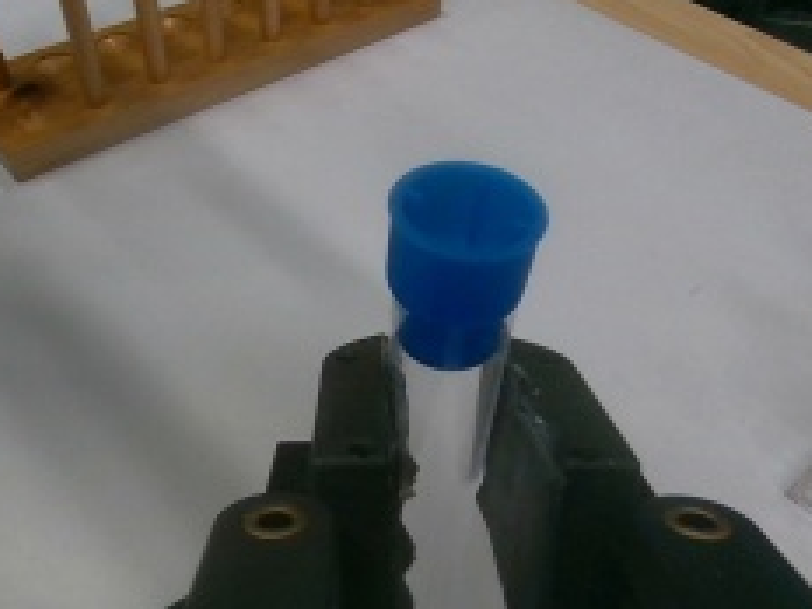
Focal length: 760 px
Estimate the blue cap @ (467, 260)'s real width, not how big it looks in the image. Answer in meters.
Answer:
Roughly 0.012 meters.
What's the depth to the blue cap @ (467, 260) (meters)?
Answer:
Roughly 0.062 meters.
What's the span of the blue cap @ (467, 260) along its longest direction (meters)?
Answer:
Roughly 0.020 meters.
